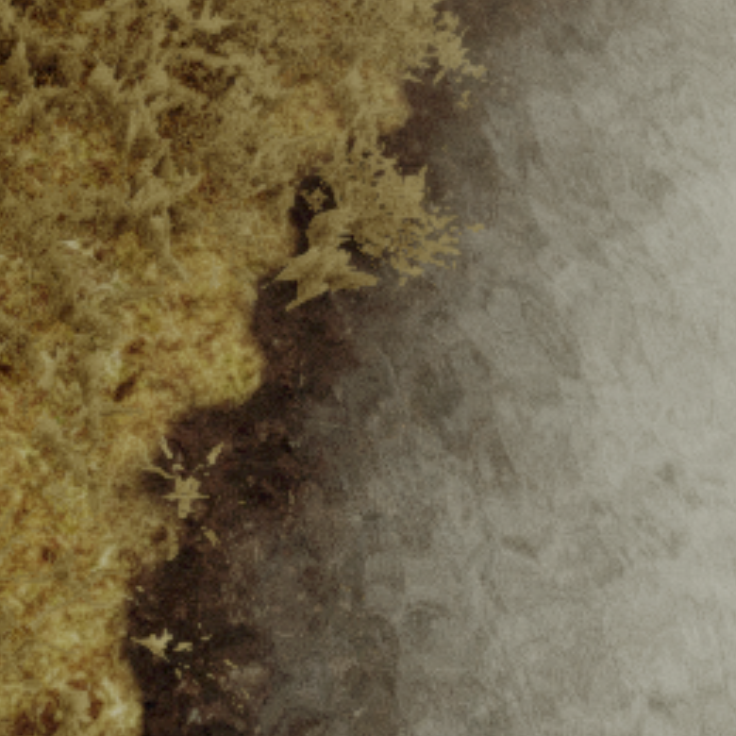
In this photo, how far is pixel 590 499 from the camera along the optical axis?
17.1 feet

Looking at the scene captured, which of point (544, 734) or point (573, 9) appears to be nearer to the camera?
point (544, 734)

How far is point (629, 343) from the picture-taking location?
5.65 metres

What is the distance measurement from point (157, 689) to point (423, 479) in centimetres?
154

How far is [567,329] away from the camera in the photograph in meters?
5.41

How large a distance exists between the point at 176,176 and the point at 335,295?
1.00 meters

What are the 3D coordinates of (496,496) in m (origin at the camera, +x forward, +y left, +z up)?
(4.89, -0.65, -0.60)

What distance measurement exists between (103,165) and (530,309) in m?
2.55

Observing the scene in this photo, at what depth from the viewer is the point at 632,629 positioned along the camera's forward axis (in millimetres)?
5159

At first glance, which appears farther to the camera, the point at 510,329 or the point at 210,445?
the point at 510,329

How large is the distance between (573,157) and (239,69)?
8.08 feet

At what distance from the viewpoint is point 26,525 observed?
3.72 metres

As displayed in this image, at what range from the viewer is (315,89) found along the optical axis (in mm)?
4834

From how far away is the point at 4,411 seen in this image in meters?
3.75

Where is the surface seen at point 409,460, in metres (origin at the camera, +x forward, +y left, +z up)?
(4.69, -0.20, -0.40)

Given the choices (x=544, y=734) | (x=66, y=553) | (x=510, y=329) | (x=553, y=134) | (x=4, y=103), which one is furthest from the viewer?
(x=553, y=134)

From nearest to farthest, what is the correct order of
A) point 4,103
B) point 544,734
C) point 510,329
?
point 4,103
point 544,734
point 510,329

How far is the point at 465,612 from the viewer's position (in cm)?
467

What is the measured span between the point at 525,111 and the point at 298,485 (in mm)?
2858

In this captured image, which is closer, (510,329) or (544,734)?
(544,734)

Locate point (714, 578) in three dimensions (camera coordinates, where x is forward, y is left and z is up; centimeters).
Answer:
(556, -196, -112)

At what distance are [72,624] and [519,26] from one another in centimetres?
439

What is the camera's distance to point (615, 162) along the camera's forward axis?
235 inches
